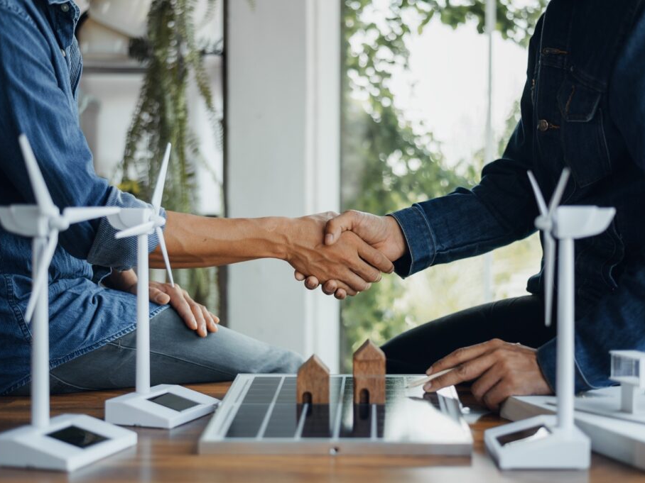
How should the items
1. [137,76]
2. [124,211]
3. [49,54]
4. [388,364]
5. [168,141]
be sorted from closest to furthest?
[124,211]
[49,54]
[388,364]
[168,141]
[137,76]

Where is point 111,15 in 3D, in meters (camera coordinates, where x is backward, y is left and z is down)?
(-3.19, 0.93, -1.00)

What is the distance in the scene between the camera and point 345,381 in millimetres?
1403

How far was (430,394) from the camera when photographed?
4.29 feet

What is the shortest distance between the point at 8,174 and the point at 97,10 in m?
2.07

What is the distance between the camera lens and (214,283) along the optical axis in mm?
2984

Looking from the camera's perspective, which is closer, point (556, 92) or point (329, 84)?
point (556, 92)

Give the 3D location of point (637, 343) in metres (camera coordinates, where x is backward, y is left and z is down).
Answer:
(-1.21, -0.53, 0.17)

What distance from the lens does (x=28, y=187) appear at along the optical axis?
1.36 meters

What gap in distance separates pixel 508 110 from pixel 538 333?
1807 millimetres

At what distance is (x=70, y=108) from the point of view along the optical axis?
1428mm

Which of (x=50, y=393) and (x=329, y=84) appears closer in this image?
(x=50, y=393)

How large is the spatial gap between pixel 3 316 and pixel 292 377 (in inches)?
22.7

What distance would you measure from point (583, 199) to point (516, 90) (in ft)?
6.54

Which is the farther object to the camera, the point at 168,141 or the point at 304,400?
the point at 168,141

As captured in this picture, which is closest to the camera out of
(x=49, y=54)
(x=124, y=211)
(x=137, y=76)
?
(x=124, y=211)

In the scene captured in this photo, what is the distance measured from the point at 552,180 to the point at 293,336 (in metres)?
1.64

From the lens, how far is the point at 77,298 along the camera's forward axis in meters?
1.52

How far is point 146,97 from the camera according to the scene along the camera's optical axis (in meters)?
2.88

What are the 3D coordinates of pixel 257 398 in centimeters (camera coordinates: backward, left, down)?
(-125, 11, 27)

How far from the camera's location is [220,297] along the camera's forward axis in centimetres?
314

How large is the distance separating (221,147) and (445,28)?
1.23m

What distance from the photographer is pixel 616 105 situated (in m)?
1.34
